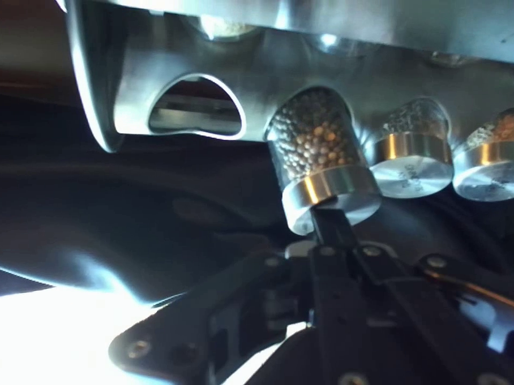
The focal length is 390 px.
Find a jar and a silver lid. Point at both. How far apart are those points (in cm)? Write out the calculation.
Jar: at (325, 178), depth ≈ 15.9 cm
Silver lid: at (499, 169), depth ≈ 19.1 cm
Difference across the image ≈ 9.1 cm
Depth difference = 19.1 - 15.9 = 3.2 cm
Distance = √(difference across the image² + depth difference²) = √(9.1² + 3.2²) = 9.6 cm
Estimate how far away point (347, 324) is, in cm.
8.6
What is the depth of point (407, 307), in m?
0.092
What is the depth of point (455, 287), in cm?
11.1
